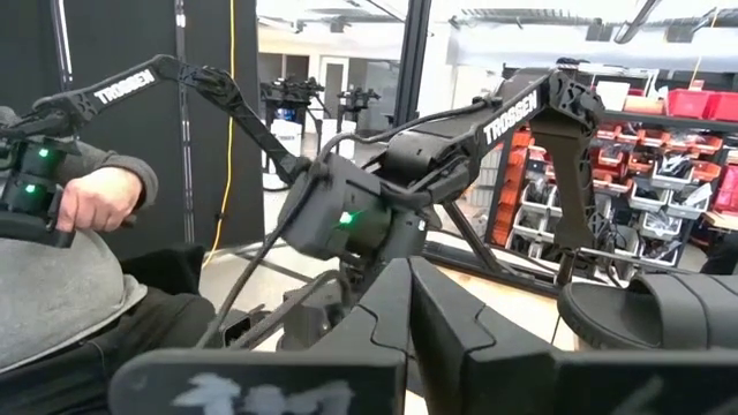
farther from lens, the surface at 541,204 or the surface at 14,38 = surface at 541,204
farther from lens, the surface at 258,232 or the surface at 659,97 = surface at 258,232
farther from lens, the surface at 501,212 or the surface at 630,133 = surface at 501,212
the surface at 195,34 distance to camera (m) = 2.0
